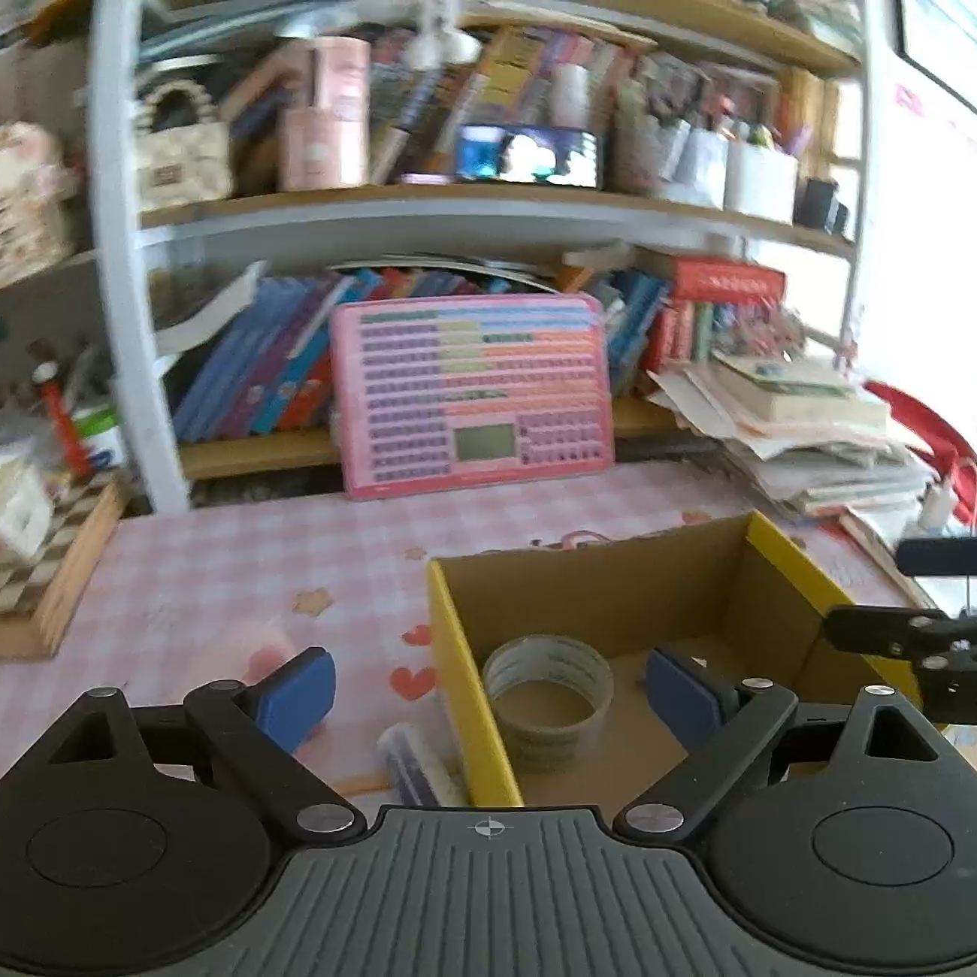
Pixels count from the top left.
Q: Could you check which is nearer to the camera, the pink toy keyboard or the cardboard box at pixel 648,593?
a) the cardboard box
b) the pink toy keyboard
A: a)
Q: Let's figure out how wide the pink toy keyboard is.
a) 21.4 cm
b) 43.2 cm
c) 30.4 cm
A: a)
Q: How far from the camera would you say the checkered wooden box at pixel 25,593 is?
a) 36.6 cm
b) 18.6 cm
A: a)
